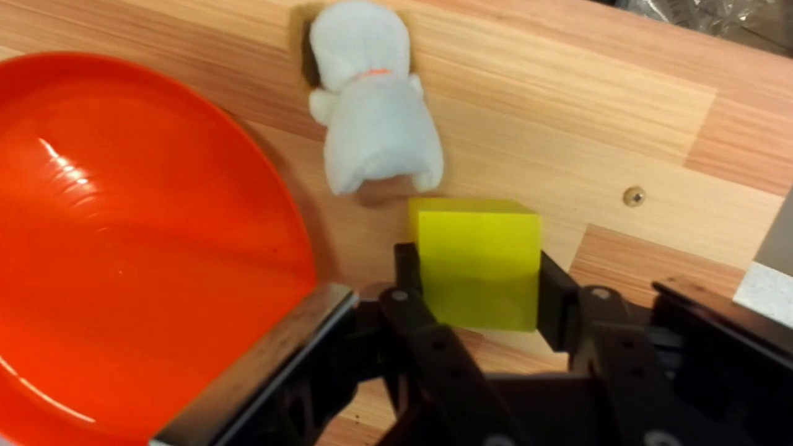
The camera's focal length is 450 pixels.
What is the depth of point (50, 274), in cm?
21.3
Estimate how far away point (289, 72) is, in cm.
18.5
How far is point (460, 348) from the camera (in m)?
0.096
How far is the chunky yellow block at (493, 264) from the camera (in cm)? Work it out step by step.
Actual size ≈ 3.9 cm
Opposite edges: (421, 262), (539, 266)
Size in the image = √((539 − 421)² + (266 − 262)²) = 118 px
Distance from the camera = focal length × actual size ÷ size in the image = 450 × 3.9 ÷ 118 = 14.9 cm
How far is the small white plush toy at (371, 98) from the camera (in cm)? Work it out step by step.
Actual size ≈ 4.1 cm
Opposite edges: (311, 114), (421, 86)
Size in the image = √((421 − 311)² + (114 − 86)²) = 114 px
Distance from the camera = focal length × actual size ÷ size in the image = 450 × 4.1 ÷ 114 = 16.2 cm
